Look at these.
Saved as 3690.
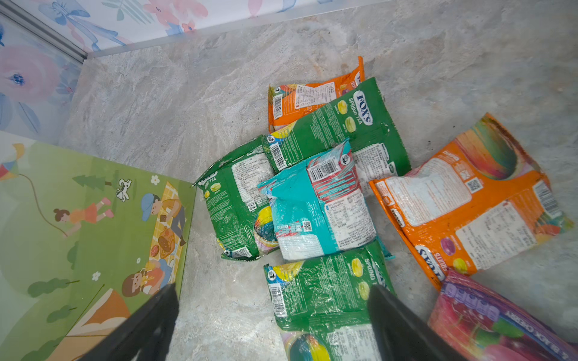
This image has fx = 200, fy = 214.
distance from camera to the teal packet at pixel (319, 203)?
From the viewpoint of this photo, the teal packet at pixel (319, 203) is 23.2 centimeters away.

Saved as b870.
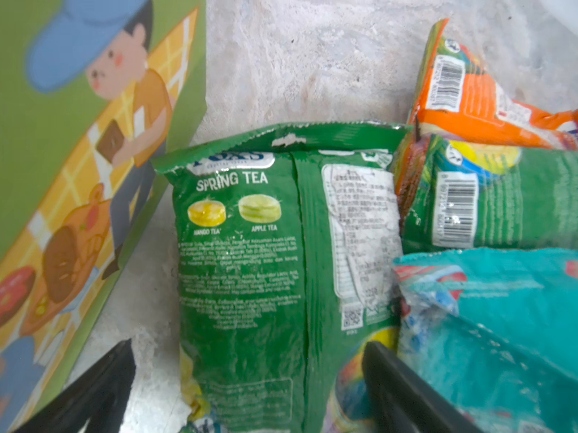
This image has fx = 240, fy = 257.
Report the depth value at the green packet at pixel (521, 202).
The photo places the green packet at pixel (521, 202) at a depth of 14.7 centimeters.

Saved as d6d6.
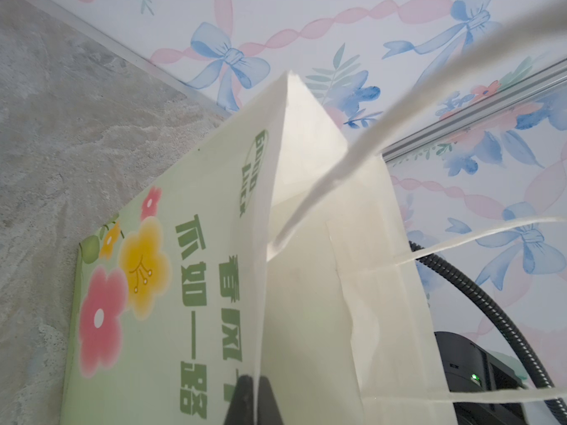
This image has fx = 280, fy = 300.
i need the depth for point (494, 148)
From the lens, point (494, 148) is about 69.8 centimeters away.

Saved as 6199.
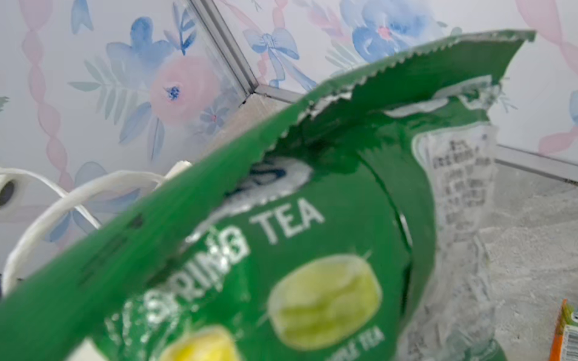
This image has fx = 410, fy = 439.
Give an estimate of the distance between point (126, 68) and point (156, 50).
The straight-line distance between point (126, 68) and point (156, 50) is 6.1 centimeters.

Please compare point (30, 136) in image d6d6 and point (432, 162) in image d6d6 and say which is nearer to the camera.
Between point (30, 136) in image d6d6 and point (432, 162) in image d6d6, the one more in the foreground is point (30, 136) in image d6d6.

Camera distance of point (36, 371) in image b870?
In camera coordinates, point (36, 371) in image b870 has a depth of 7.2 centimeters.

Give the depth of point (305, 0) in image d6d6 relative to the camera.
Point (305, 0) in image d6d6 appears at a camera distance of 42.2 centimeters.

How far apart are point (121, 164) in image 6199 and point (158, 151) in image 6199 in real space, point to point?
A straight line from point (121, 164) in image 6199 to point (158, 151) in image 6199 would be 7.4 centimeters long.

